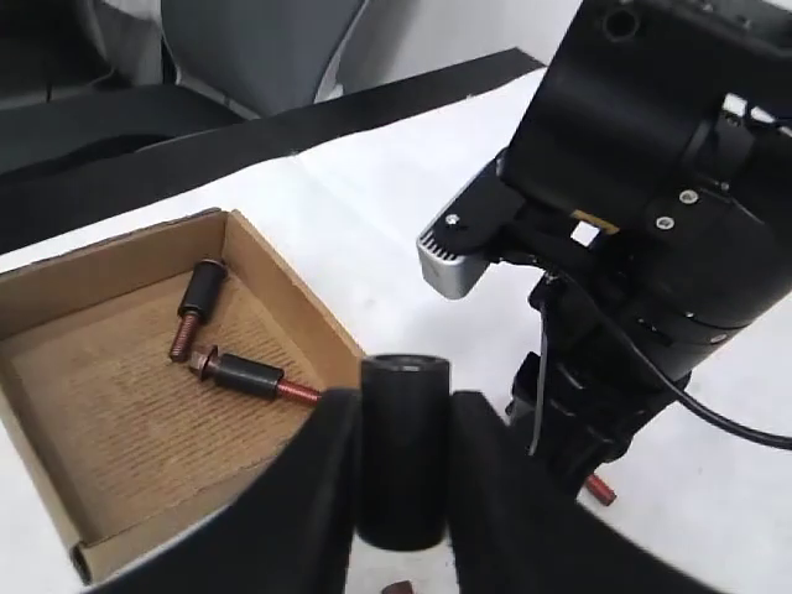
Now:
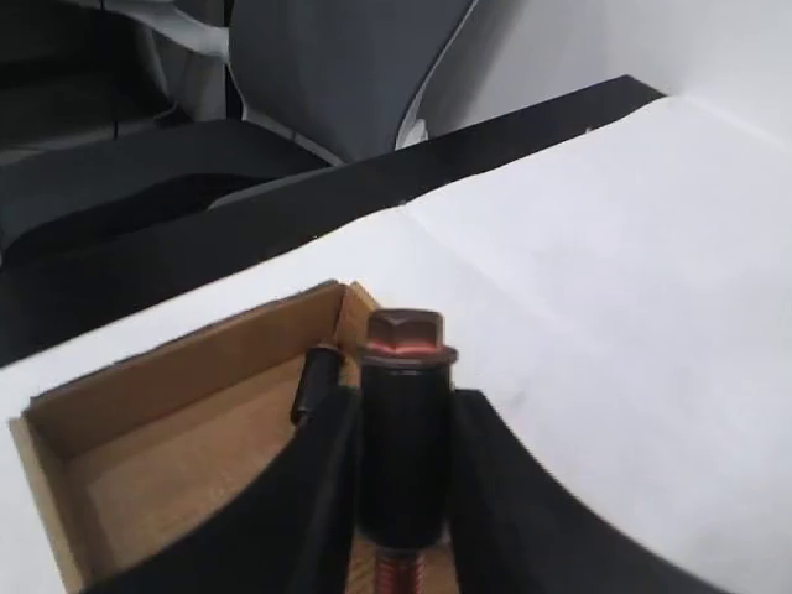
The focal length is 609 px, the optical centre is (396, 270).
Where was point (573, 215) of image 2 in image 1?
[443, 166]
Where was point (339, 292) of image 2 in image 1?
[222, 218]
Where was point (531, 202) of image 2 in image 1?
[409, 154]
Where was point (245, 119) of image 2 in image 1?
[179, 83]
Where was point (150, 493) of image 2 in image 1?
[62, 365]
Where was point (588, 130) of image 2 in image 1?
[469, 96]
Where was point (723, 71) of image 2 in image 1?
hidden
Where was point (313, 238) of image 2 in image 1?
[213, 180]
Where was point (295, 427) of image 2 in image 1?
[184, 321]
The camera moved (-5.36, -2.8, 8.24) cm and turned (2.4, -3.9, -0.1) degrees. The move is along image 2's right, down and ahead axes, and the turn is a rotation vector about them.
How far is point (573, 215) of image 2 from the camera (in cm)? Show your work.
Same point in image 1: (443, 166)
Lens distortion: small
Corrected for the turn = (443, 166) rotated by (-2.4, 3.9, 0.1) degrees = (485, 192)
Shift in x = 485 - 573 = -88 px
Pixels from centre = 485 - 396 = 89 px
Depth = (focal length · move right - pixels from centre · move ahead) / shift = (609 · (-5.36) - 89 · 8.24) / (-88) = (-3264.24 - 733.36) / (-88) = -3997.6 / (-88) = 45.4 cm
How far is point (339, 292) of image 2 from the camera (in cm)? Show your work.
Same point in image 1: (222, 218)
Lens distortion: small
Corrected for the turn = (222, 218) rotated by (-2.4, 3.9, 0.1) degrees = (267, 244)
Shift in x = 267 - 339 = -72 px
Pixels from centre = 267 - 396 = -129 px
Depth = (focal length · move right - pixels from centre · move ahead) / shift = (609 · (-5.36) - (-129) · 8.24) / (-72) = (-3264.24 - (-1062.96)) / (-72) = -2201.28 / (-72) = 30.6 cm
